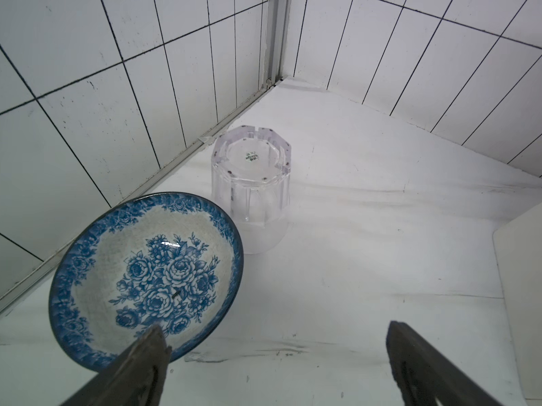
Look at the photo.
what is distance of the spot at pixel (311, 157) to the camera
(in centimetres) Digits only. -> 31.8
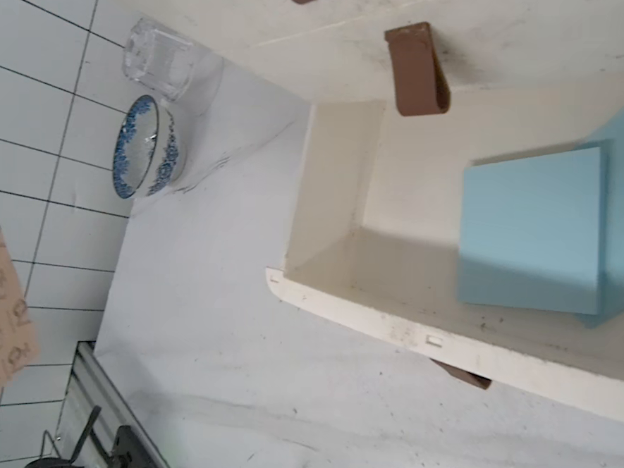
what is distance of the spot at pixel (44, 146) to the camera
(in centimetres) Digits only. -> 65.0
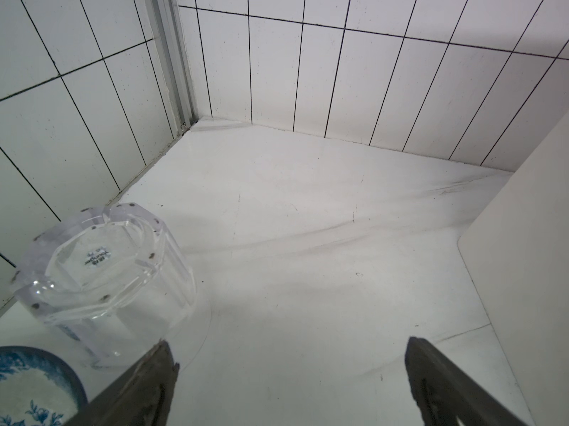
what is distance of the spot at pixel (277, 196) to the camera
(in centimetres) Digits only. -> 28.1
